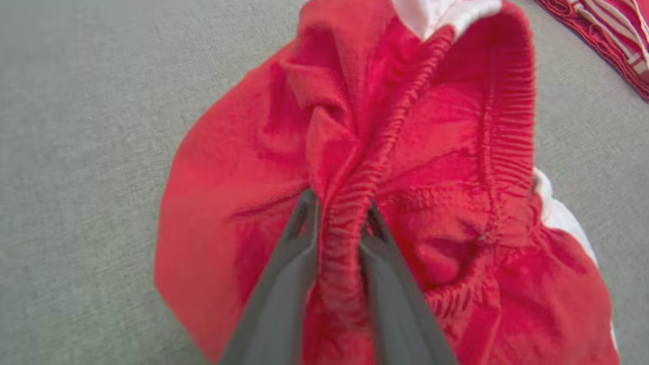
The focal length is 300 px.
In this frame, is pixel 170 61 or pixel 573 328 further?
pixel 170 61

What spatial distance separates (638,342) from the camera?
150 mm

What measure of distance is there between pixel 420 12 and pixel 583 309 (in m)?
0.129

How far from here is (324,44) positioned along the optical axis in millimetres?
100

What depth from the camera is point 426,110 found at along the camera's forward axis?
0.396ft

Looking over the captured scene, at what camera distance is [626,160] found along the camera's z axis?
7.76 inches

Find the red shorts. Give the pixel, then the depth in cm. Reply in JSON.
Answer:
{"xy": [443, 149], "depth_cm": 12.0}

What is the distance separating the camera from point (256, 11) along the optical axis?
22.7cm

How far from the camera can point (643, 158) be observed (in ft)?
0.660

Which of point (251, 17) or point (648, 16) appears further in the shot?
point (648, 16)

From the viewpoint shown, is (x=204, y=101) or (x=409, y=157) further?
(x=204, y=101)

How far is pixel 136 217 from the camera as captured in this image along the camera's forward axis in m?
0.147

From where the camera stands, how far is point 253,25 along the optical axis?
0.715 feet

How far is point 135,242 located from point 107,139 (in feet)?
0.207

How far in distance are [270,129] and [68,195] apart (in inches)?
4.36

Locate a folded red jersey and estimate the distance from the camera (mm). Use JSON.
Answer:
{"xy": [626, 28], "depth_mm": 233}

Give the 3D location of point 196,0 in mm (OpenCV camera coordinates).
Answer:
(-100, -142, 233)

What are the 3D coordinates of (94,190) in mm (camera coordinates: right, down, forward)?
(-113, 4, 151)

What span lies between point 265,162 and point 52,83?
0.531 feet
